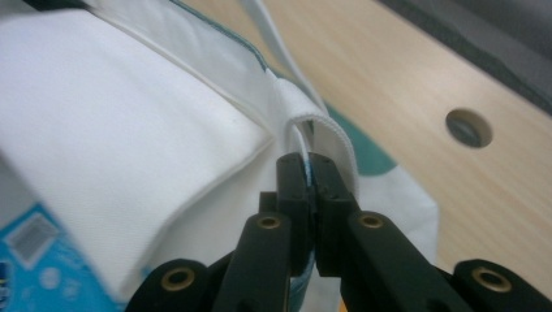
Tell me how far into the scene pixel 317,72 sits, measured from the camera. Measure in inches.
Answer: 12.6 inches
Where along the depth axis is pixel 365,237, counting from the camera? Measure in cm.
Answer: 6.3 centimetres
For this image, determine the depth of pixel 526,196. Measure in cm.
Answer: 27.0 centimetres
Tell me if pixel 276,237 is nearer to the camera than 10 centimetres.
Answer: yes
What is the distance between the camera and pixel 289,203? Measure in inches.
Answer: 3.1 inches
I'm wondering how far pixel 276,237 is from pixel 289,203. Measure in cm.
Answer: 1.6 centimetres
